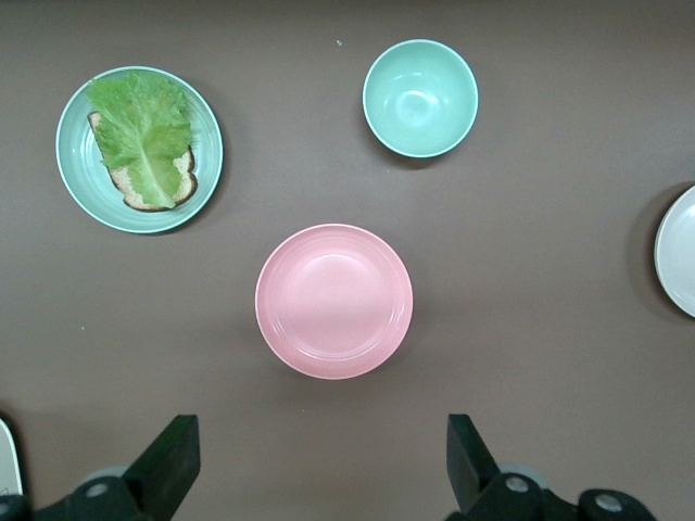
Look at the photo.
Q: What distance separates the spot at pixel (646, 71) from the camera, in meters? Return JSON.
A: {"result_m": 0.544}
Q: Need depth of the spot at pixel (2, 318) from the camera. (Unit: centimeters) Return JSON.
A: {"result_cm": 54.0}
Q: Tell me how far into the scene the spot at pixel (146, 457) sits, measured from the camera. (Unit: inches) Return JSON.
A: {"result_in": 4.7}
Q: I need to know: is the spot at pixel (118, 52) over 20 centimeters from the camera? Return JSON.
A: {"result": true}
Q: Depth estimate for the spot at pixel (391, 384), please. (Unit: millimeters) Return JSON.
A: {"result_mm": 564}
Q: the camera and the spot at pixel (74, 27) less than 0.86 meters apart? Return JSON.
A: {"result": true}
